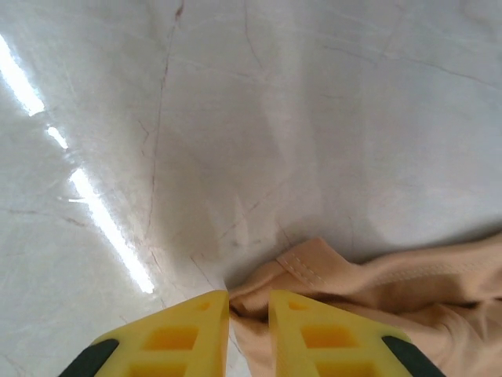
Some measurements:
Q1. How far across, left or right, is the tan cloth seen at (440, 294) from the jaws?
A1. 0.076 metres to the right

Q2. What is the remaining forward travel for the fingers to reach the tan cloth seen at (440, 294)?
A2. 0.022 metres

